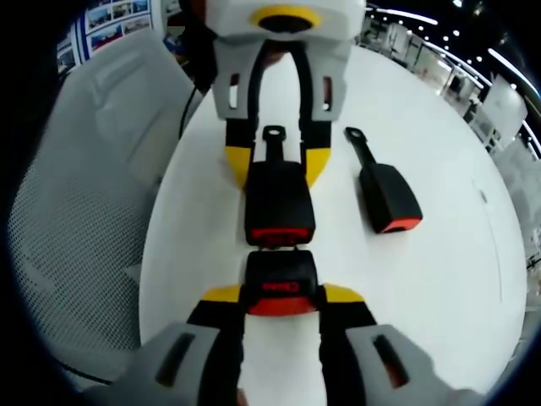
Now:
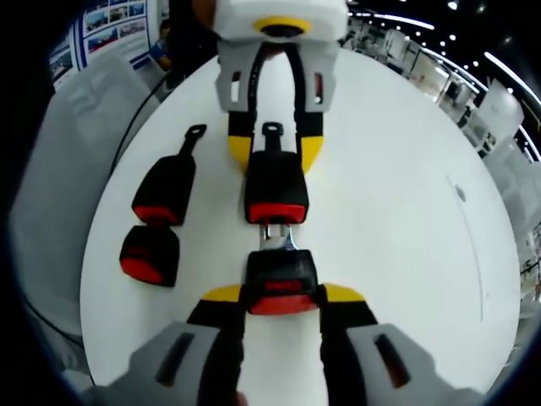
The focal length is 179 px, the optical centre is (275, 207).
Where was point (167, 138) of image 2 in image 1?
hidden
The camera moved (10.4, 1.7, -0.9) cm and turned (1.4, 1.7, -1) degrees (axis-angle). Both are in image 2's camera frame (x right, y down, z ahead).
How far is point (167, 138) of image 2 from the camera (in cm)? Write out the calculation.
Same point in image 1: hidden, so can't triangulate
Estimated depth ~ 21.4 cm
